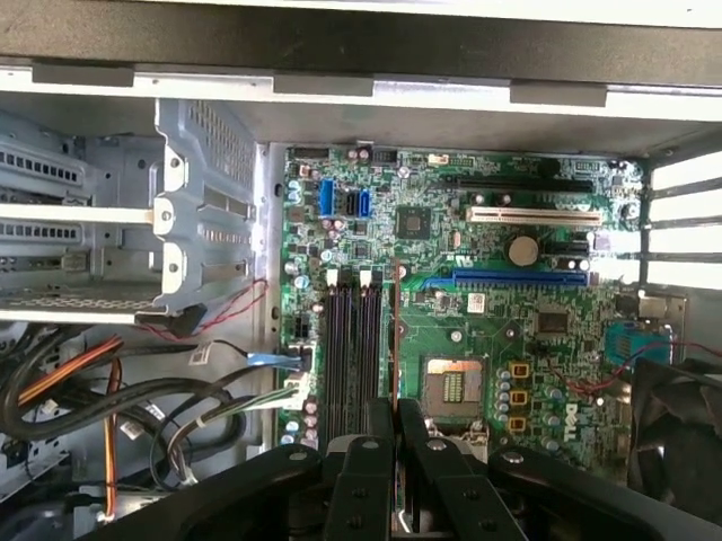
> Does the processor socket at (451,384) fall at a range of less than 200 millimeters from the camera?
nope
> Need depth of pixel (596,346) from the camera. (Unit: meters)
Pixel (596,346) sits about 0.309 meters away.
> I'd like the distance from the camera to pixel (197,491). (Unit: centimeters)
That's 9.1 centimeters.
